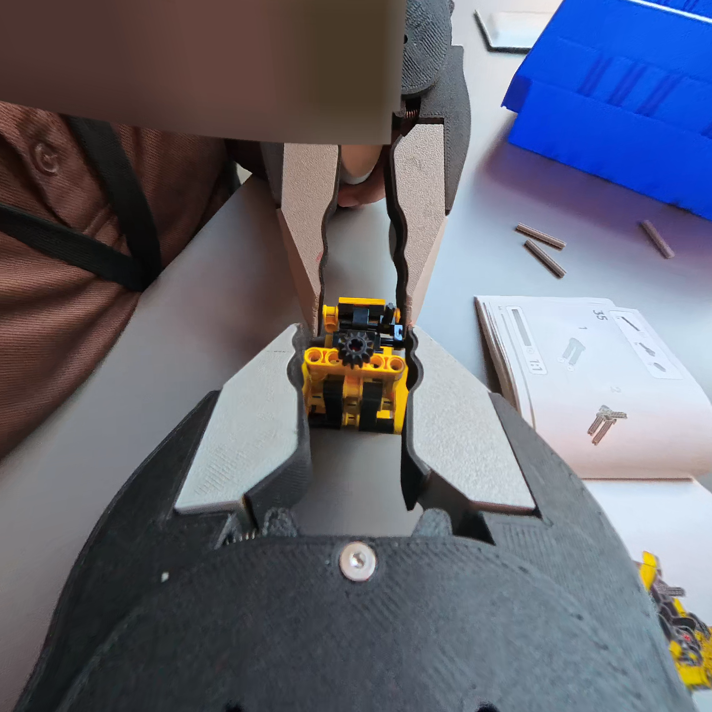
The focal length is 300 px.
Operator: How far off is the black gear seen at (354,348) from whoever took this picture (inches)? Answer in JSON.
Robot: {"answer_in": 5.1}
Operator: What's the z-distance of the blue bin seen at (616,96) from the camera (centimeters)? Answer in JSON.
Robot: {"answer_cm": 22.6}
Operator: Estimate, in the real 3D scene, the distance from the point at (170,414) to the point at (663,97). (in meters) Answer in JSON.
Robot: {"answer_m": 0.393}
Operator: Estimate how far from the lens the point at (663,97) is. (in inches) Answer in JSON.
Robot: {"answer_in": 8.4}
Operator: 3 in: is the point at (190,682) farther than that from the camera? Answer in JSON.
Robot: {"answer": false}
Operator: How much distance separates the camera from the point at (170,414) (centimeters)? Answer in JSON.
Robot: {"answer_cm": 16.4}
